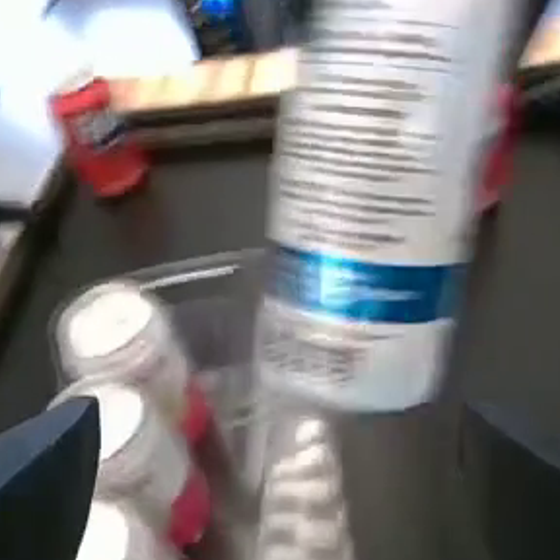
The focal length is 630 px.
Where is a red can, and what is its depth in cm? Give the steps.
Position in the image: (104, 152)
Opposite edges: (68, 83), (124, 192)
Apparent size = sqrt((124 - 68)^2 + (192 - 83)^2) = 123 px
True size ≈ 12.1 cm
Distance from the camera = focal length * true size / apparent size = 630 * 12.1 / 123 = 62.0 cm
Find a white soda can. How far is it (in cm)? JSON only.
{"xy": [384, 115], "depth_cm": 17.2}
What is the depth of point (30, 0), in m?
3.42
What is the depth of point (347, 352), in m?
0.20
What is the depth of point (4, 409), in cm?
53.9
